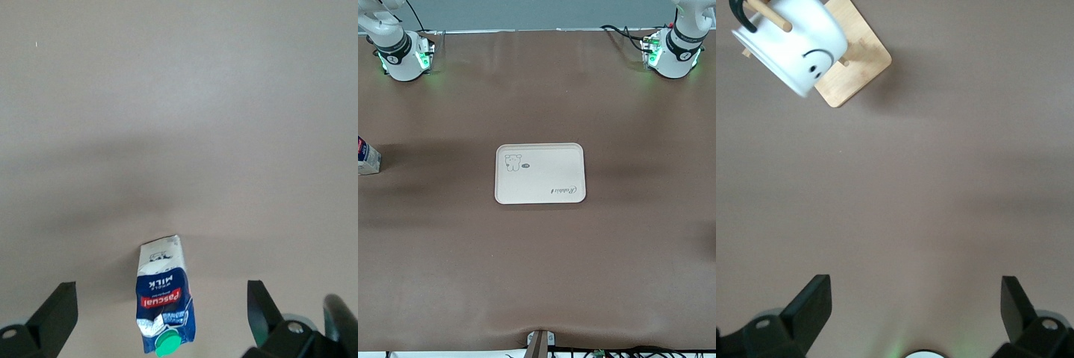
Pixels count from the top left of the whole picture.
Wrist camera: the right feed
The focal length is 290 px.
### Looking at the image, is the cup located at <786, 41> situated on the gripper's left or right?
left

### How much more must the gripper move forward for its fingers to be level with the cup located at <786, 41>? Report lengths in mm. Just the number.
153

